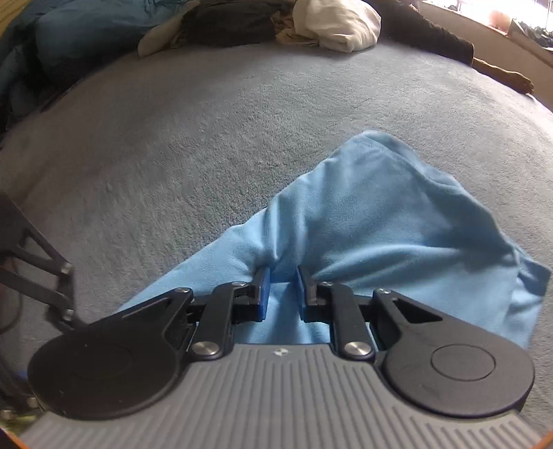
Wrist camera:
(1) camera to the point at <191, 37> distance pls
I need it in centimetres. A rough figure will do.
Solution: Approximately 50 centimetres
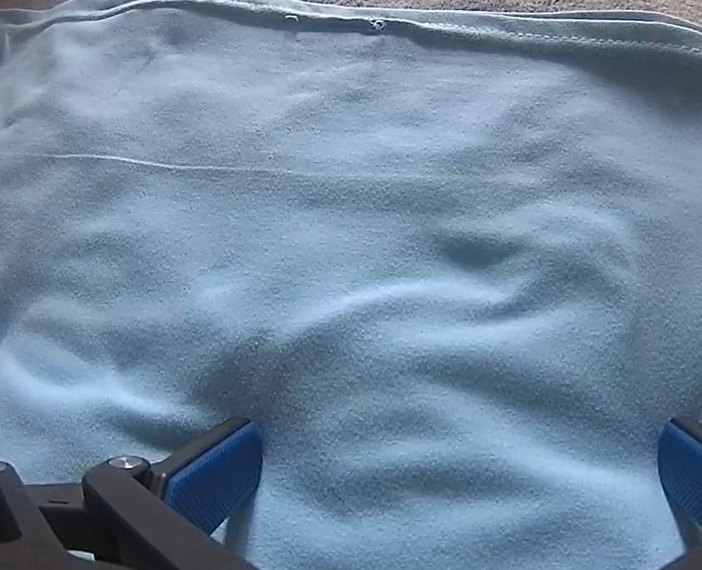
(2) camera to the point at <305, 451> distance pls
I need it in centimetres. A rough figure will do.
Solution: Approximately 14 centimetres
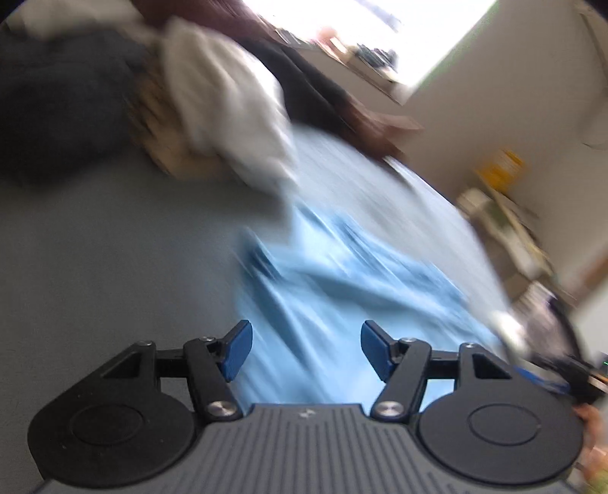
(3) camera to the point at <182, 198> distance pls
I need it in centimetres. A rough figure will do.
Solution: Approximately 25 centimetres
